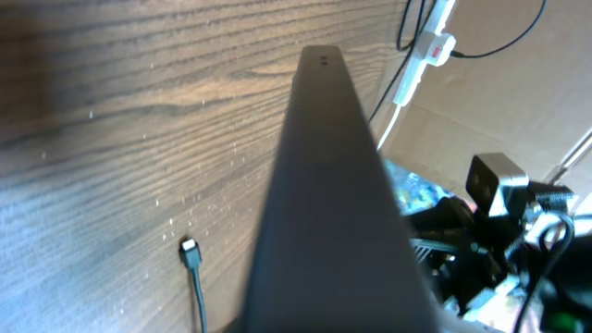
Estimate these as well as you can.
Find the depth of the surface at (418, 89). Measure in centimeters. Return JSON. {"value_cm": 91.7}
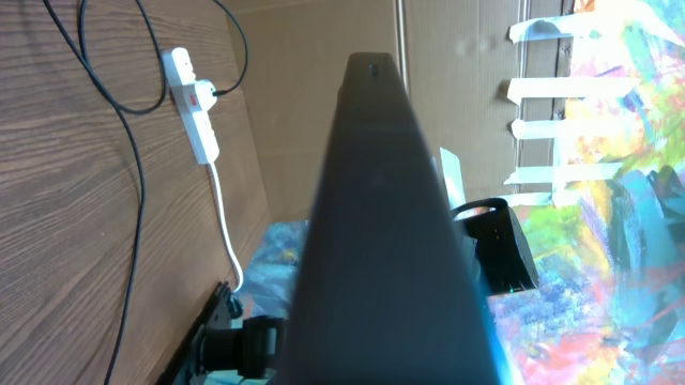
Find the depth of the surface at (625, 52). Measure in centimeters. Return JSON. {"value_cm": 87.7}
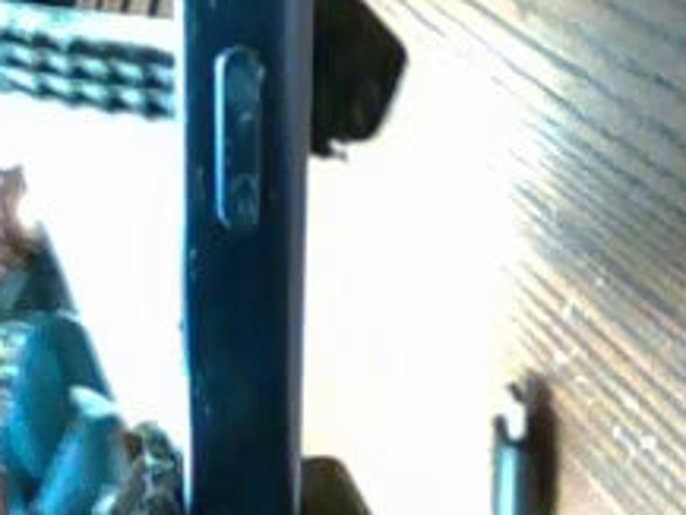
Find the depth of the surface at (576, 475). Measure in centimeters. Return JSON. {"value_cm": 17.8}
